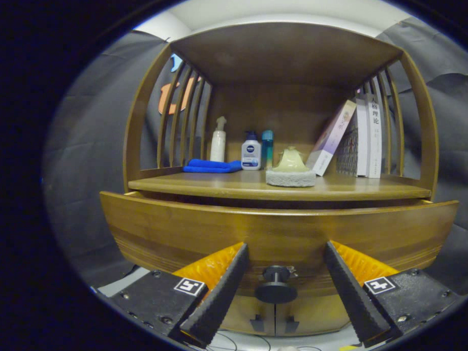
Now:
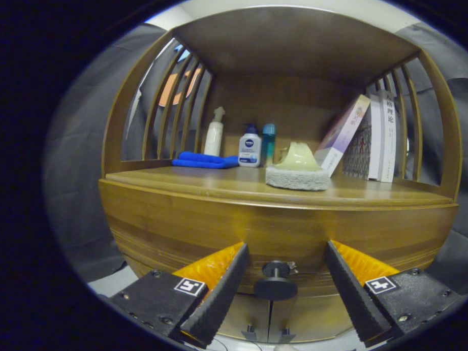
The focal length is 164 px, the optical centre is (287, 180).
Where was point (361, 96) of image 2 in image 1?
[347, 101]
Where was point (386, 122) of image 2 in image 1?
[372, 124]
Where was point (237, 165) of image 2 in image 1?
[240, 169]
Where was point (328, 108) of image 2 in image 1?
[320, 113]
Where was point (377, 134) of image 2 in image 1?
[363, 135]
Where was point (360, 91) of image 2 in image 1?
[349, 95]
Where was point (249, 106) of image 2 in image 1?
[248, 115]
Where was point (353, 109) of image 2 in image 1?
[341, 114]
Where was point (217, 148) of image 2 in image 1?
[222, 154]
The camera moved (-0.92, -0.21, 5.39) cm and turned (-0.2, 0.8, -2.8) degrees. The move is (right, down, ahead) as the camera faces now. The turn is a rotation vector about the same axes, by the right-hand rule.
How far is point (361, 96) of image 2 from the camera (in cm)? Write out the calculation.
Same point in image 1: (347, 101)
Lens distortion: too large to triangulate
Depth ≈ 30.0 cm
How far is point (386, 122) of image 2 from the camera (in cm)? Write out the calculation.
Same point in image 1: (372, 124)
Lens distortion: too large to triangulate
Depth ≈ 30.5 cm
